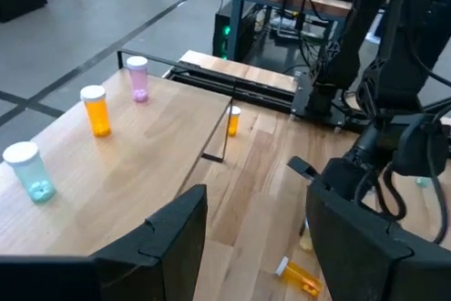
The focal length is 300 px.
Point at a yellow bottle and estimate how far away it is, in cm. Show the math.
Position in the image: (292, 274)
Edges: (280, 265), (319, 292)
Size in the image = √((319 - 280)² + (292 - 265)²) = 47 px
Actual size ≈ 6.3 cm
Distance from the camera = focal length · actual size / size in the image = 300 · 6.3 / 47 = 40.2 cm
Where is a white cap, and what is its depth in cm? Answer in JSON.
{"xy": [21, 153], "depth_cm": 26.4}
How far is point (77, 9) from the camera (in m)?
2.994
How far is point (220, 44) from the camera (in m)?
2.051
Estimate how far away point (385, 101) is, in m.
0.376
